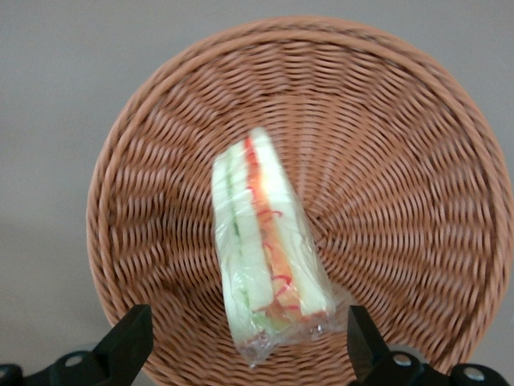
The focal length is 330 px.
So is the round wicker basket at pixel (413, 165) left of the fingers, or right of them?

right

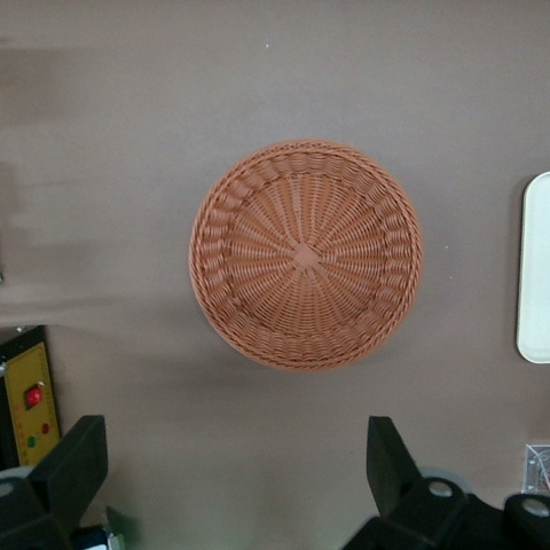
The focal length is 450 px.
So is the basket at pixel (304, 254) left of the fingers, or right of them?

right

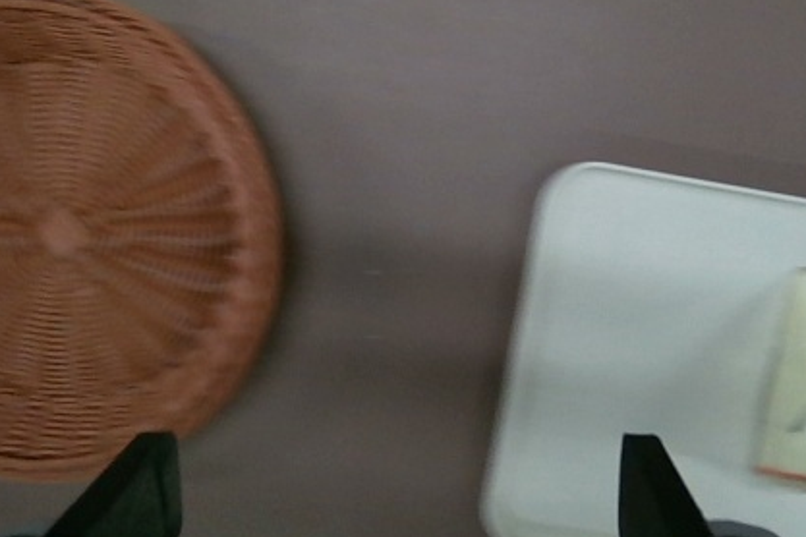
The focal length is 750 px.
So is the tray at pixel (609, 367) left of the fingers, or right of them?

right

